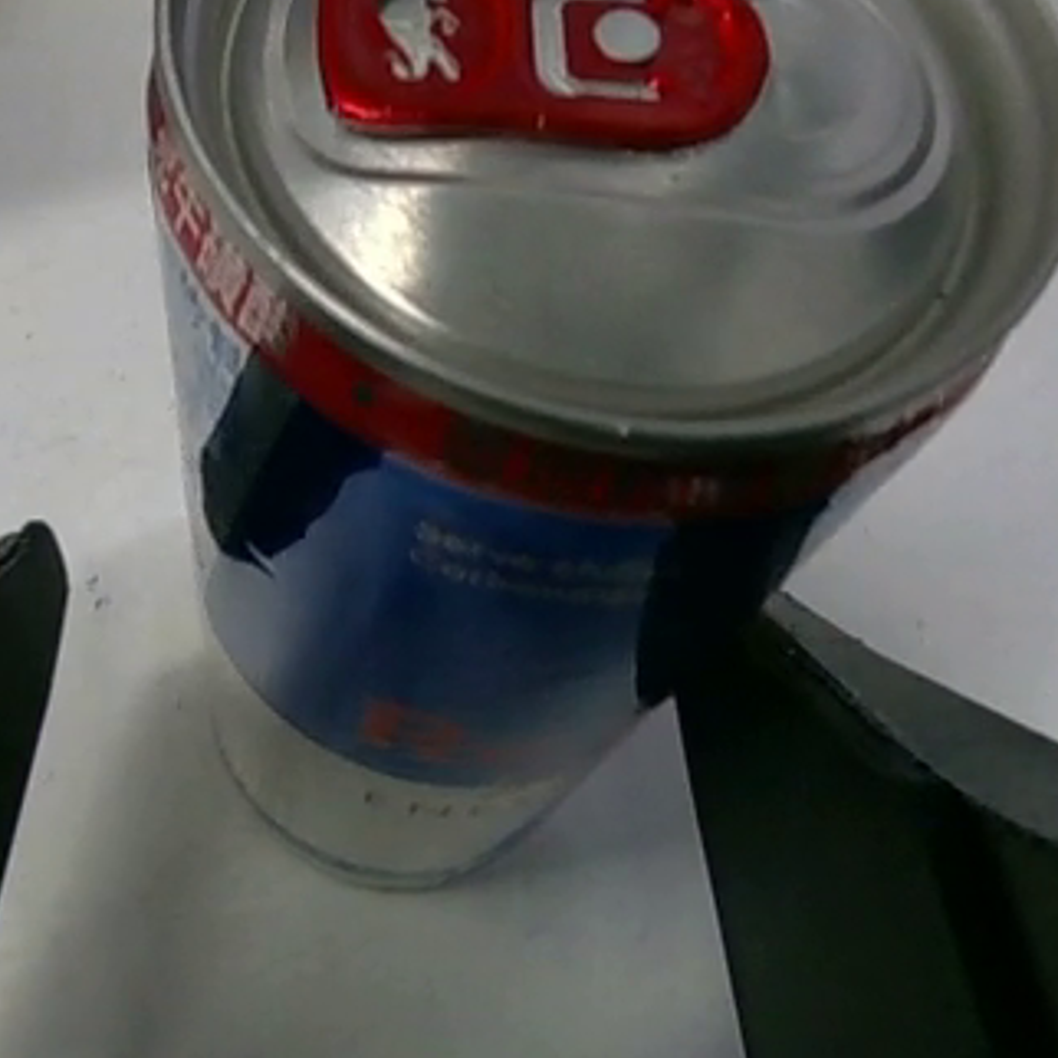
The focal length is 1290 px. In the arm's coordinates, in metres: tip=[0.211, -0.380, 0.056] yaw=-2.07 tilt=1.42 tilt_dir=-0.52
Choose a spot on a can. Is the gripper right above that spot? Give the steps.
Can: at (619, 129)
Going straight down, the gripper lands at: (361, 568)
Error right in the image: about 0.005 m
Error up in the image: about -0.007 m (measured parallel to the ground, though from here the point appears above the landing spot)
Image right, in the arm's axes = (cos(yaw), sin(yaw)) = (cos(-2.07), sin(-2.07)) = (-0.479, -0.878)
Image up, in the arm's axes = (-sin(yaw), cos(yaw)) = (0.878, -0.479)
Move = error right * image right + error up * image up = 0.005 * (-0.479, -0.878) + (-0.007) * (0.878, -0.479) = (-0.009, -0.001) m
Goal = tip + move = (0.211, -0.380) + (-0.009, -0.001) = (0.202, -0.381) m
Distance to move = sqrt((-0.009)^2 + (-0.001)^2) = 0.009 m
Lined up (within 0.02 m)? 0.009 < 0.02, so yes
